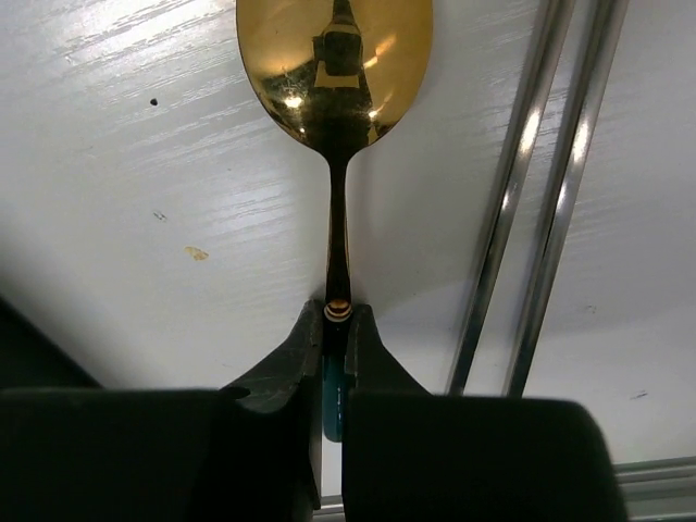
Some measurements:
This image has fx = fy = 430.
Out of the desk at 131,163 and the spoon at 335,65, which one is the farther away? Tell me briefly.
The desk is the farther one.
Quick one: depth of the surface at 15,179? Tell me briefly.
I'd estimate 11.9 centimeters.
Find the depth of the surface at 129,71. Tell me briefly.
Roughly 10.0 centimeters from the viewpoint.
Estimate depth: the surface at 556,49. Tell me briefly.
It's about 9.3 centimeters away.
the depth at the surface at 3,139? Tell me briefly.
11.2 centimeters from the camera.
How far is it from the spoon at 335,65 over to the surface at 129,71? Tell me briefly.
Just about 5.1 centimeters.
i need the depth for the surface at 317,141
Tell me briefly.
Depth: 9.7 centimeters.
